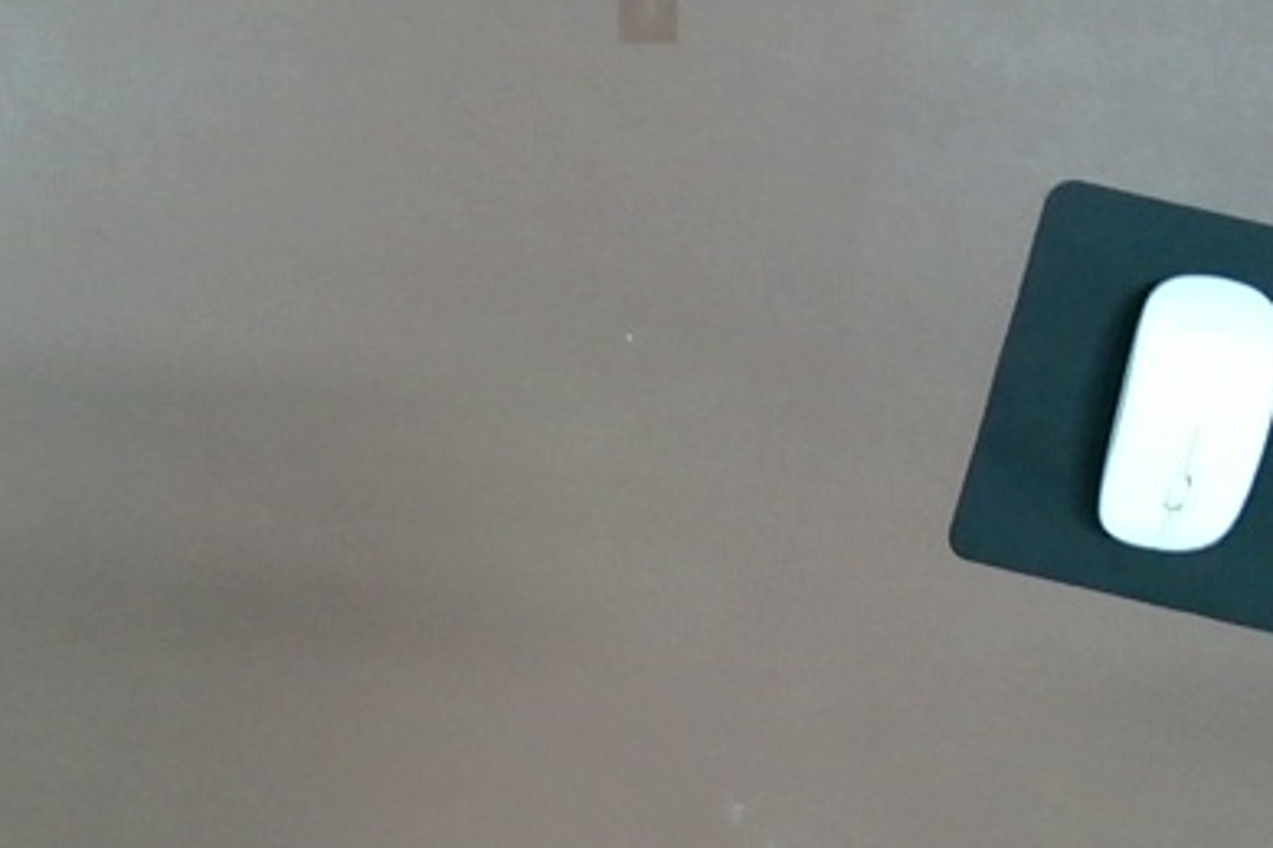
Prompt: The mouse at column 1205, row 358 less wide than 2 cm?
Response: No

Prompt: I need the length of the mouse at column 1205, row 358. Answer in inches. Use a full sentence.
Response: The object referred to as the mouse at column 1205, row 358 is roughly 4.5 in long.

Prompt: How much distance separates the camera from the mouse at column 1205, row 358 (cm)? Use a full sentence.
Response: In this image, the depth of the mouse at column 1205, row 358 is roughly 50.3 cm.

